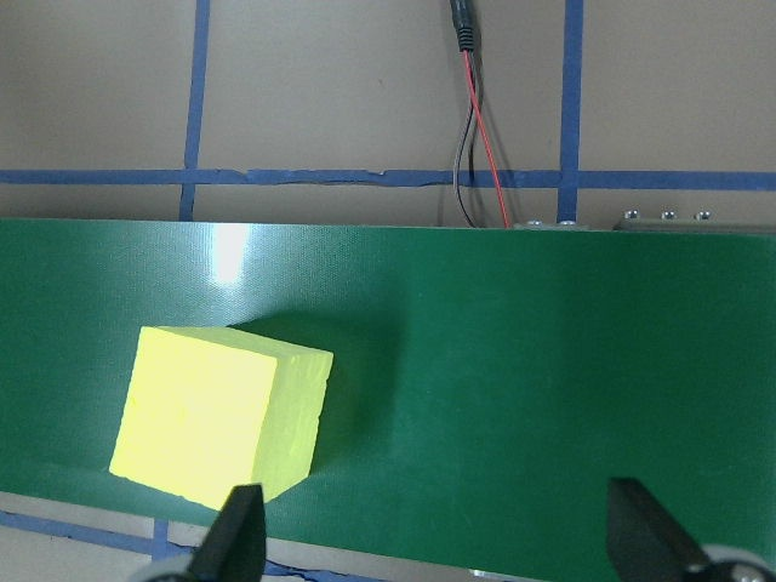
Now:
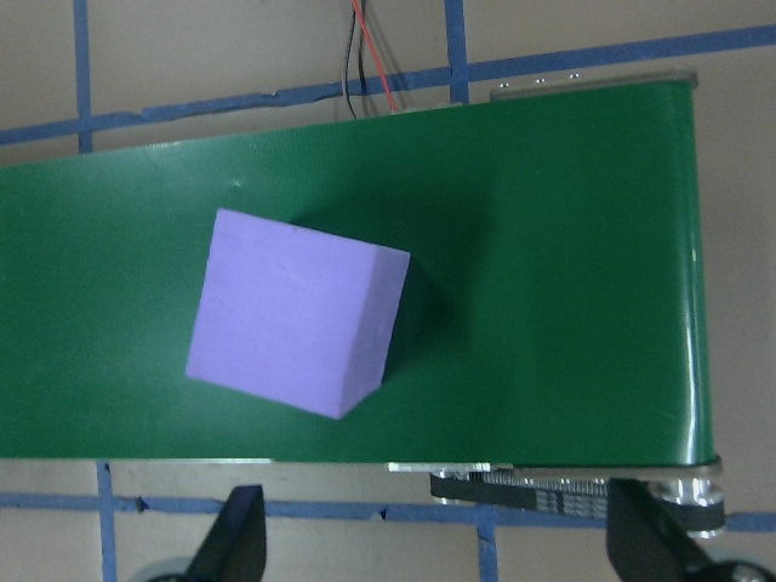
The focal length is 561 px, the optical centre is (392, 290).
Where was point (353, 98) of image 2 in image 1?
[461, 188]
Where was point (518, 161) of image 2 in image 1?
[642, 294]
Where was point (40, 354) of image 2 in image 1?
hidden
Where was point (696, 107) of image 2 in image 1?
out of view
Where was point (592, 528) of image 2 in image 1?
out of view
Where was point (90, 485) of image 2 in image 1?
[145, 529]
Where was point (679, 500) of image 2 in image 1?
out of view
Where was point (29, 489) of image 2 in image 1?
[83, 523]
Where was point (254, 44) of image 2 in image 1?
[367, 122]
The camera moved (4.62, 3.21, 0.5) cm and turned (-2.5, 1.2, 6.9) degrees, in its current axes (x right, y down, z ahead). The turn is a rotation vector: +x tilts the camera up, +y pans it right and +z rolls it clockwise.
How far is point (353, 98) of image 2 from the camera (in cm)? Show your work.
Match in image 1: (461, 188)
Lens distortion: small
Without the rotation = (461, 188) rotated by (2.5, -1.2, -6.9) degrees = (435, 156)
Parallax in x = 435 - 353 = 82 px
Pixels from centre = 435 - 392 = 43 px
Depth = (focal length * move right - pixels from centre * move ahead) / parallax = (561 * 4.62 - 43 * 0.5) / 82 = (2591.82 - 21.5) / 82 = 2570.32 / 82 = 31.3 cm
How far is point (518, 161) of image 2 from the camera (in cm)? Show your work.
Match in image 1: (642, 294)
Lens distortion: small
Without the rotation = (642, 294) rotated by (2.5, -1.2, -6.9) degrees = (626, 240)
Parallax in x = 626 - 518 = 108 px
Pixels from centre = 626 - 392 = 234 px
Depth = (focal length * move right - pixels from centre * move ahead) / parallax = (561 * 4.62 - 234 * 0.5) / 108 = (2591.82 - 117) / 108 = 2474.82 / 108 = 22.9 cm
